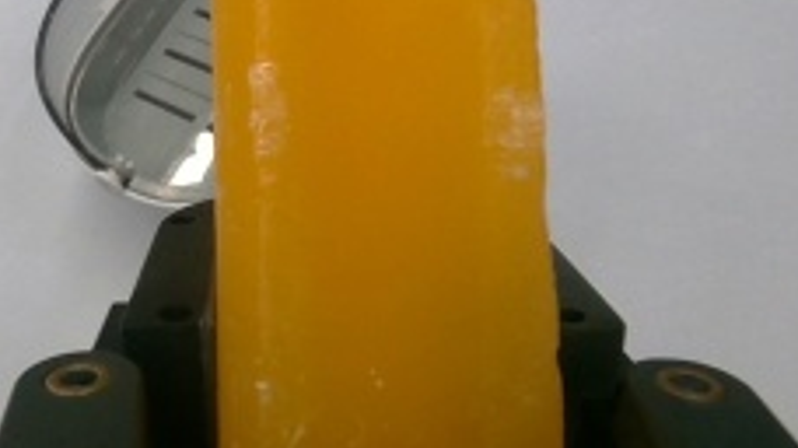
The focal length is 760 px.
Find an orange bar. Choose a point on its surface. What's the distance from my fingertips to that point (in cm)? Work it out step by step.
Where the fingertips would meet: at (324, 251), depth ≈ 10.8 cm
Orange bar: at (390, 404), depth ≈ 7.4 cm
Ahead = object depth − fingertip depth = 7.4 − 10.8 = -3.4 cm
Right of the fingertips ≈ 0.5 cm
Down from the fingertips ≈ 1.6 cm
Straight-line distance = √(ahead² + right² + down²) = √((-3.4)² + 0.5² + 1.6²) = 3.8 cm
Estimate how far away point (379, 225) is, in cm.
7.6
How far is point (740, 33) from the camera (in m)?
0.252
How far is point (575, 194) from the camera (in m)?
0.244
